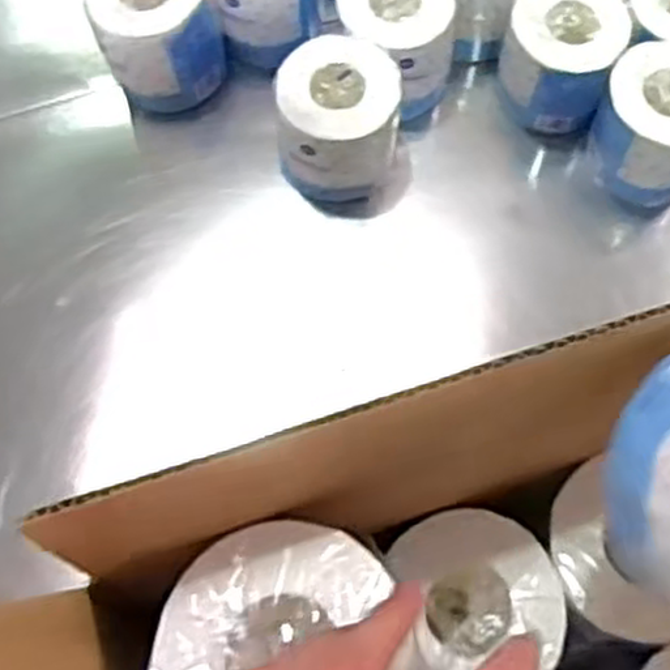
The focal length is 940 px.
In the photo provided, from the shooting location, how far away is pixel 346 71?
720 mm

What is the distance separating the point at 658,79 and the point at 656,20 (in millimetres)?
63

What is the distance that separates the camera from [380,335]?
0.949 m

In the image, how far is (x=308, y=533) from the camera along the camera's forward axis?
1.260 ft

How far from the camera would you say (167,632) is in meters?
0.373

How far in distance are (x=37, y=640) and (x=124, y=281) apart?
1.761 feet

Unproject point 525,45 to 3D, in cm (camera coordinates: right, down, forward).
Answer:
(15.5, -23.5, 73.0)

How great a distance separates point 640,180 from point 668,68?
9.5 cm

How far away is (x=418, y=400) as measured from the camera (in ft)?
1.320

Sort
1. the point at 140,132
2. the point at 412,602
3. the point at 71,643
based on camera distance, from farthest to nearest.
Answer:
1. the point at 140,132
2. the point at 71,643
3. the point at 412,602

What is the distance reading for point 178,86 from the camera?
79.1 cm

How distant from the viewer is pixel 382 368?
0.952 metres

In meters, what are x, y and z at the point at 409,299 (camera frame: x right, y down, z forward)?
(0.076, -0.037, 0.949)

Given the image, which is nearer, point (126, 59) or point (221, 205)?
point (126, 59)

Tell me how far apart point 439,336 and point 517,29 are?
0.337m

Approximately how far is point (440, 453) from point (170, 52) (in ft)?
1.597

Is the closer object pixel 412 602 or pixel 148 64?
pixel 412 602

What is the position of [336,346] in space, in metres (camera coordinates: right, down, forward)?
(0.002, 0.010, 0.947)

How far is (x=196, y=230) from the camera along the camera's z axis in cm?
89.6

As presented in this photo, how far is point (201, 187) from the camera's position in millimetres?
888

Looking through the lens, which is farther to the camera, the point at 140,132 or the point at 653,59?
the point at 140,132

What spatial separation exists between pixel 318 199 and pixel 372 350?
206 mm

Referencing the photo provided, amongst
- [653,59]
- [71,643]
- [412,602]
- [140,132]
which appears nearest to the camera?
[412,602]
